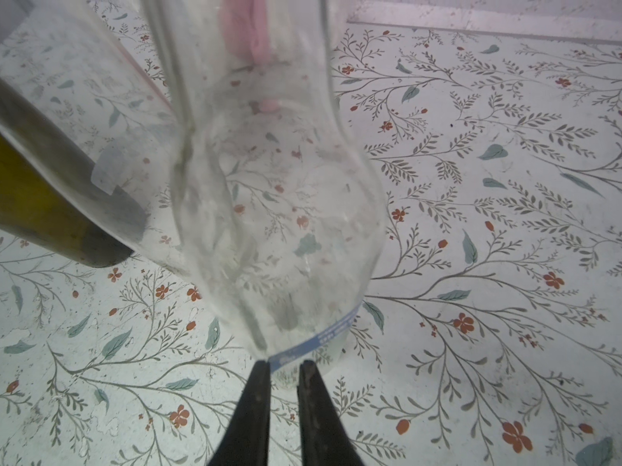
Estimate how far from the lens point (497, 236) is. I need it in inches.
about 10.8in
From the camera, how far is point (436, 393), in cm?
about 22.3cm
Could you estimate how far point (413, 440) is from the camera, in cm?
about 21.0cm
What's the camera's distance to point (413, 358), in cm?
about 23.2cm
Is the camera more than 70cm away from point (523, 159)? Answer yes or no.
no
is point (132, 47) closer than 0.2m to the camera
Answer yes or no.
no
